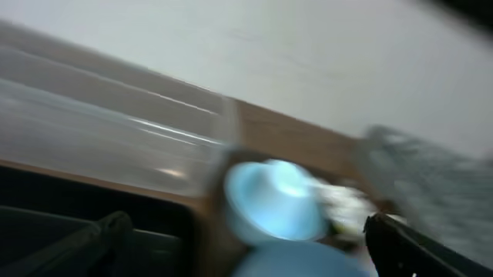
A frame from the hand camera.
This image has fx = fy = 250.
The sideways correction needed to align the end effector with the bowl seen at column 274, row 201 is 3 cm right.
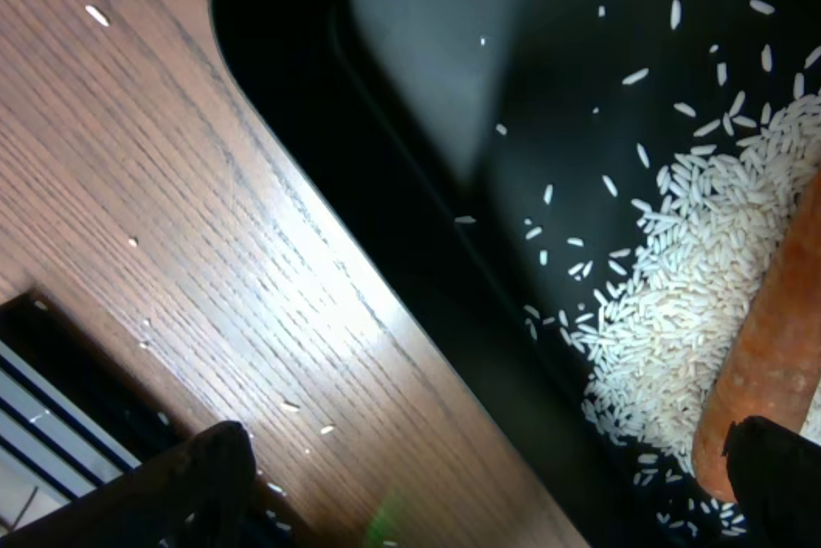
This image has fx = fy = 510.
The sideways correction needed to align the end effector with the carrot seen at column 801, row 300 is 9 cm right.
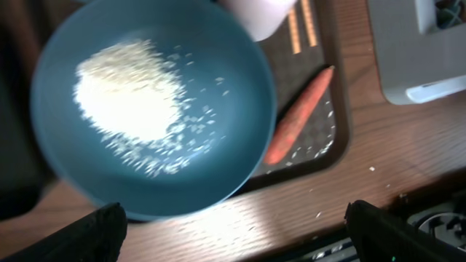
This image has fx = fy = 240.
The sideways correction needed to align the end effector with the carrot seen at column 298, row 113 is 7 cm right.
